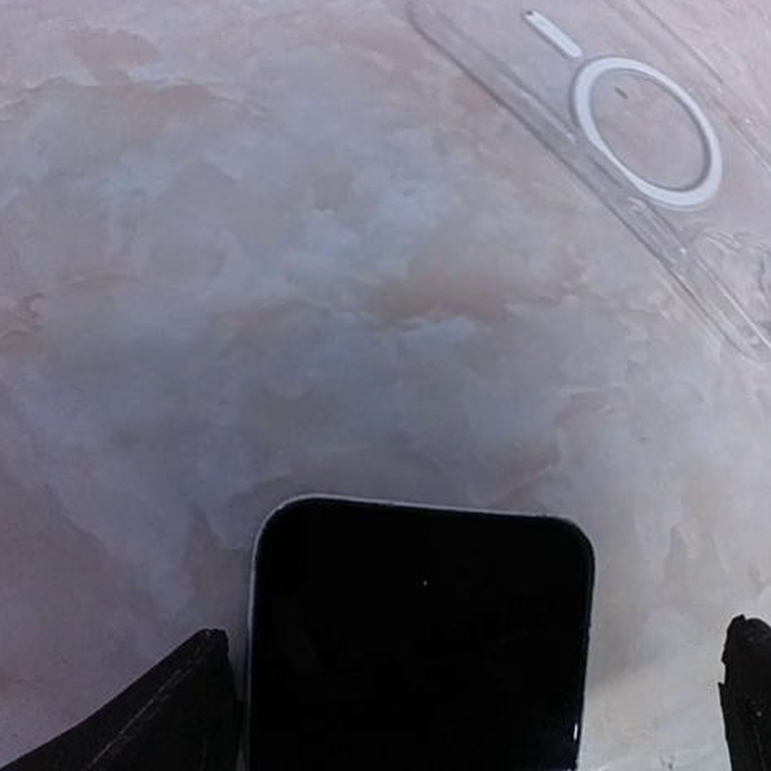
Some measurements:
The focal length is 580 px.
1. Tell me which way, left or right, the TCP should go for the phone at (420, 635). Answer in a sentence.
Horizontally, the phone at (420, 635) is offset from the gripper to the left.
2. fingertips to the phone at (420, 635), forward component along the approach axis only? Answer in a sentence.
Ignoring sideways offset, the phone at (420, 635) is ahead of the fingertips along the gripper's pointing direction by 0.010 meters.
